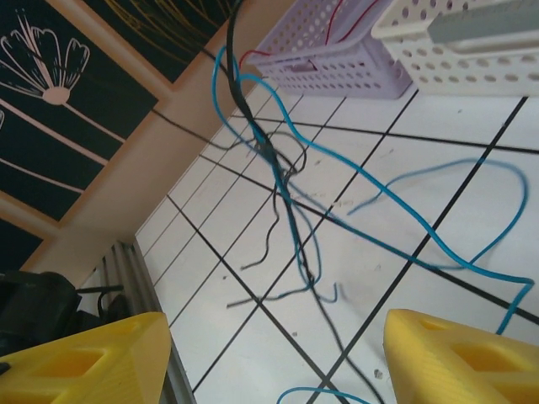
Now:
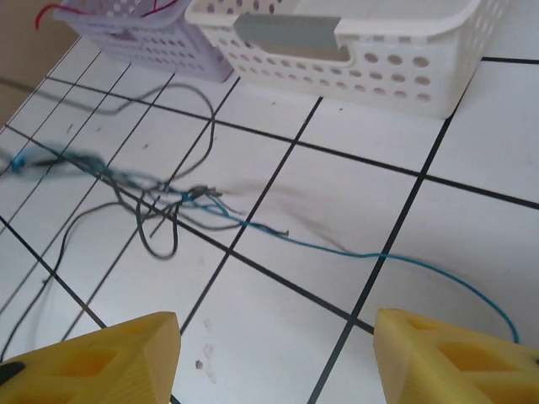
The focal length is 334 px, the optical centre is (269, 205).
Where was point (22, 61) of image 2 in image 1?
[214, 106]
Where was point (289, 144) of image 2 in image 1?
[483, 149]
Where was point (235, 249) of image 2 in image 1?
[418, 257]
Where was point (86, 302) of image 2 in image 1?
[260, 299]
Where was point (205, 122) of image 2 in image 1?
[380, 136]
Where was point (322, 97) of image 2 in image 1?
[526, 96]
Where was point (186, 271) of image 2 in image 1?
[362, 277]
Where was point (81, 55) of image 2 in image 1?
[259, 95]
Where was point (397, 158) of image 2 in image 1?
out of view
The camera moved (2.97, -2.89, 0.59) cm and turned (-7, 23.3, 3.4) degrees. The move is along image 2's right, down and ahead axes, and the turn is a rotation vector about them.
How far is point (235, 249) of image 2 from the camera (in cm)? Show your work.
In image 1: (418, 257)
Lens distortion: small
With the camera's turn undone = (418, 257) rotated by (7, -23.3, -3.4) degrees = (274, 208)
Disparity in y = 208 - 249 = -41 px
Pixels from centre = 208 - 205 = 3 px
Depth = (focal length * move down - pixels from centre * move ahead) / disparity = (334 * (-2.89) - 3 * 0.59) / (-41) = (-965.26 - 1.77) / (-41) = -967.03 / (-41) = 23.6 cm
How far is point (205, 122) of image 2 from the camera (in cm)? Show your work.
In image 1: (380, 136)
Lens distortion: small
With the camera's turn undone = (380, 136) rotated by (7, -23.3, -3.4) degrees = (236, 94)
Disparity in x = 236 - 205 = 31 px
Pixels from centre = 236 - 269 = -33 px
Depth = (focal length * move right - pixels from centre * move ahead) / disparity = (334 * 2.97 - (-33) * 0.59) / 31 = (991.98 - (-19.47)) / 31 = 1011.45 / 31 = 32.6 cm
